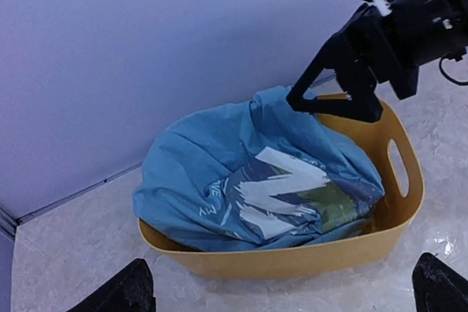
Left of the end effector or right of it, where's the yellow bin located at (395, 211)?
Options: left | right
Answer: right
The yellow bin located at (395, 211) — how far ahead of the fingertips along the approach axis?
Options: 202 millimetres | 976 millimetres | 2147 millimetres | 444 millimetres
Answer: 202 millimetres
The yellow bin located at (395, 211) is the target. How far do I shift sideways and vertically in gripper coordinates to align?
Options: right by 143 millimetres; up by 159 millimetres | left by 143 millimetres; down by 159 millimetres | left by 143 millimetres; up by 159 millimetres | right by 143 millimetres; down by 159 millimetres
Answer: right by 143 millimetres; down by 159 millimetres
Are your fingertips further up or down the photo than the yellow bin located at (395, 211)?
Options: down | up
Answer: down
